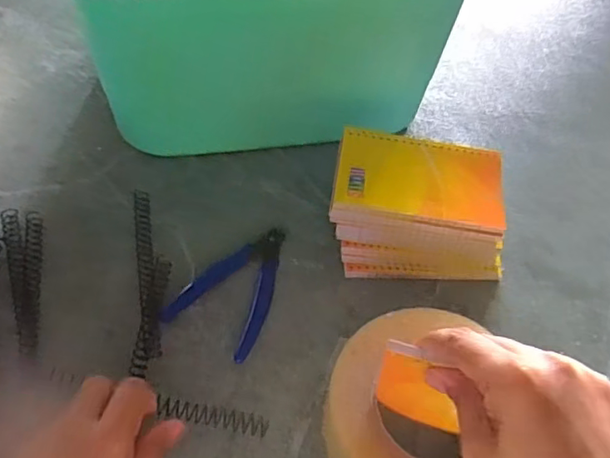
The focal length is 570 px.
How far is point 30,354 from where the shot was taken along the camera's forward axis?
40.3cm

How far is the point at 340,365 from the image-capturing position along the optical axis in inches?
14.41

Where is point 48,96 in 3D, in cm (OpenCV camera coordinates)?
(-24.7, -12.8, 55.5)

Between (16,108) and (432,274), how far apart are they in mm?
415

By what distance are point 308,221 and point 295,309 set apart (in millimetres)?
83

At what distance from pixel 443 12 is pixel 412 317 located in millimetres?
242

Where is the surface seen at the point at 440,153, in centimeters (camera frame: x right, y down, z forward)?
(11.1, -6.1, 45.8)

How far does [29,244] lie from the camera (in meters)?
0.453

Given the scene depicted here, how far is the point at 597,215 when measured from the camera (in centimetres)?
52.1

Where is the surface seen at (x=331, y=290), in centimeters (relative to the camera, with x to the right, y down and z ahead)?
(2.2, 4.9, 45.3)

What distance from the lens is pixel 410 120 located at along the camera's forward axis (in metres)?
0.556

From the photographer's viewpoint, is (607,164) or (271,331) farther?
(607,164)

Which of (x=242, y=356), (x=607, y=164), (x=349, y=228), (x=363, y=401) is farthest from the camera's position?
(x=607, y=164)

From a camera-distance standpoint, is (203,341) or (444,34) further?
(444,34)

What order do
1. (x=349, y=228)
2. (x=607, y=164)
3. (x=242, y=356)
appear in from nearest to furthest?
(x=242, y=356) → (x=349, y=228) → (x=607, y=164)

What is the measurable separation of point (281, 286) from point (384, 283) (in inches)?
3.30

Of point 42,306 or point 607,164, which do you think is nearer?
point 42,306

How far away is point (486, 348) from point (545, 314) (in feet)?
0.740

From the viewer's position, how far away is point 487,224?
1.399 feet

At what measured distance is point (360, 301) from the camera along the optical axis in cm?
45.1

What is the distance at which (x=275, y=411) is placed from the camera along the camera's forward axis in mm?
393

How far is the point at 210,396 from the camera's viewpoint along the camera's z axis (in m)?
0.394

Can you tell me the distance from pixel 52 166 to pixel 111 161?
0.049 m
